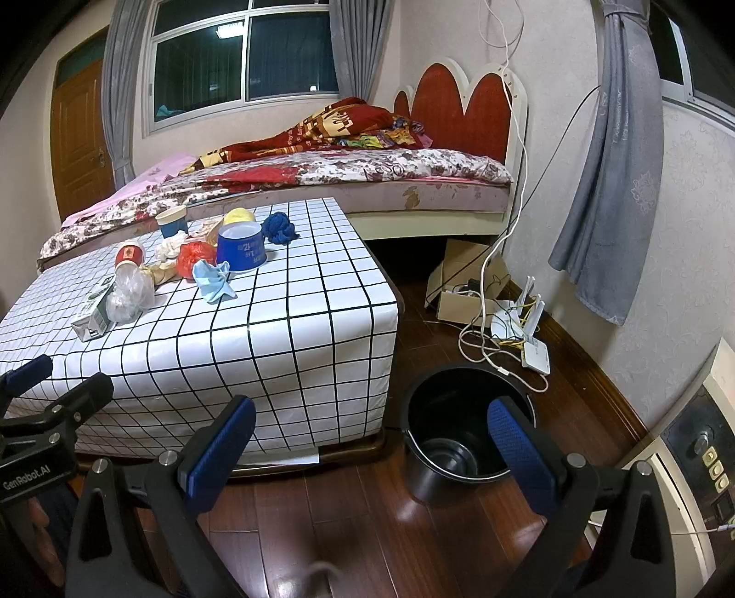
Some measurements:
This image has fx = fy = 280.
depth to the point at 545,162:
76.6 cm
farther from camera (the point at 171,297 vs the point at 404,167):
The point at 404,167
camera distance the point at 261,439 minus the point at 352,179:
-36.1 cm
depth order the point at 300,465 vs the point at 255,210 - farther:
The point at 255,210
